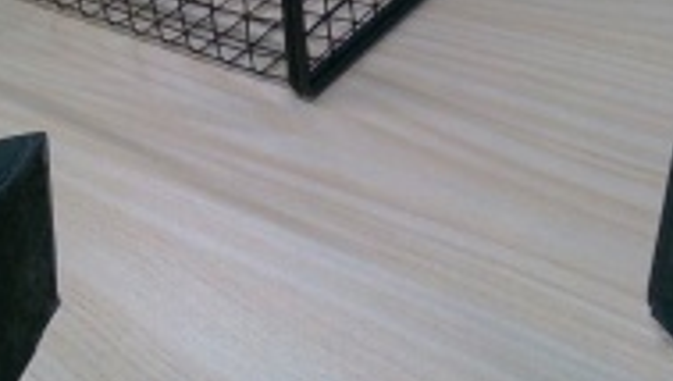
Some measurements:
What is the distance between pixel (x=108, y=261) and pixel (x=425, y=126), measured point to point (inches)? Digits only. 3.8
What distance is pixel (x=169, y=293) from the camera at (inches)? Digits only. 7.1
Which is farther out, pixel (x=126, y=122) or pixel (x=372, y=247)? pixel (x=126, y=122)
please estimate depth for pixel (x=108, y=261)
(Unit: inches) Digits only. 7.4
